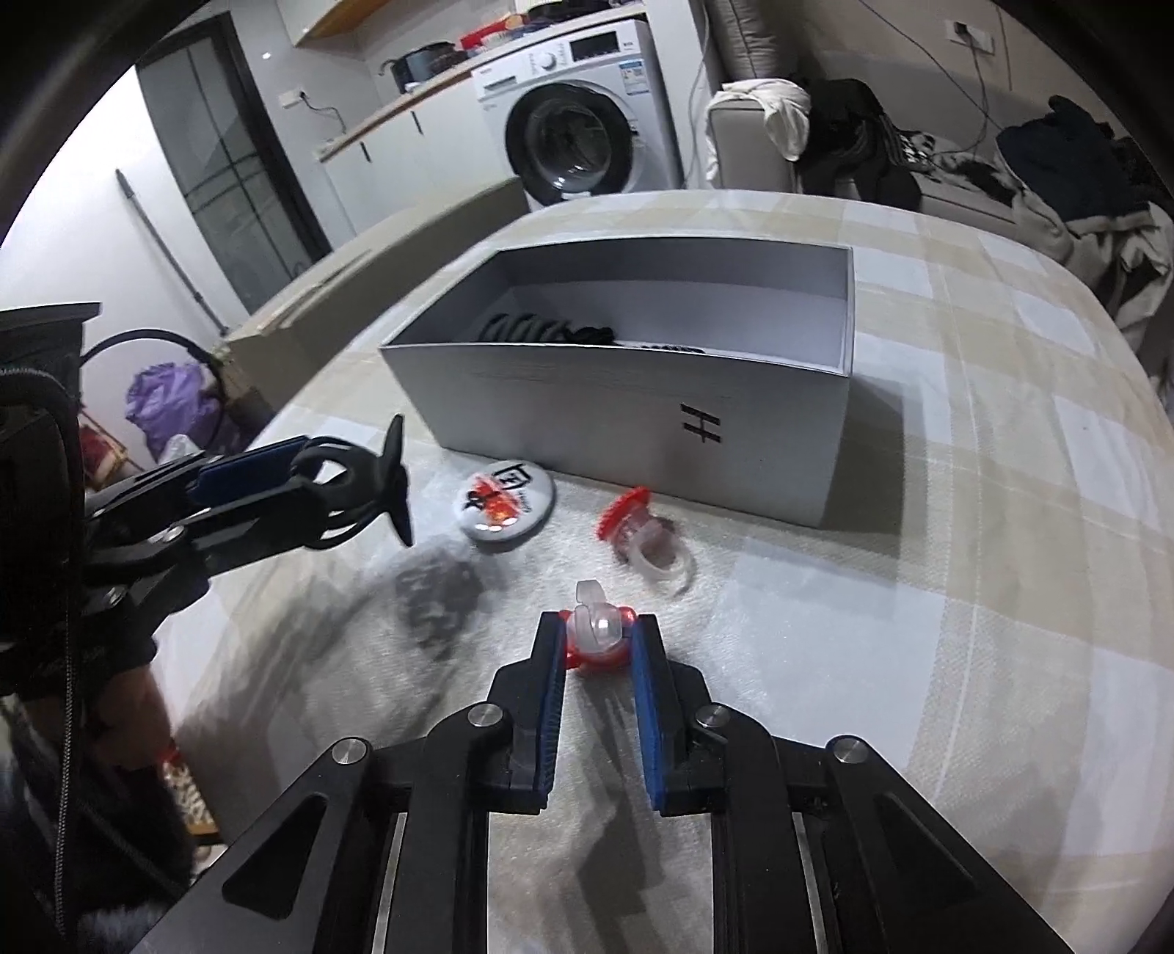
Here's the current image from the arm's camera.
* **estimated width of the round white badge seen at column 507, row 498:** 41 mm
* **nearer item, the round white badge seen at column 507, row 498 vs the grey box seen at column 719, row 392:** The grey box
